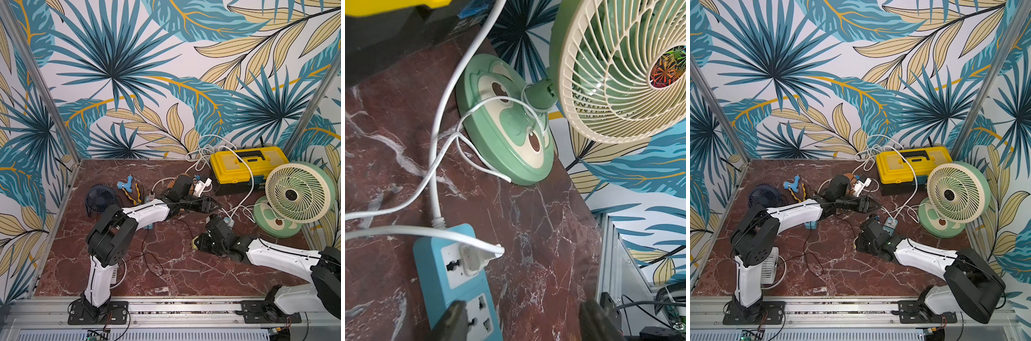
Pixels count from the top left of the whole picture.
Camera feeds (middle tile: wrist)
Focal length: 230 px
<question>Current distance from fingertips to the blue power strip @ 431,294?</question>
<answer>13.9 cm</answer>
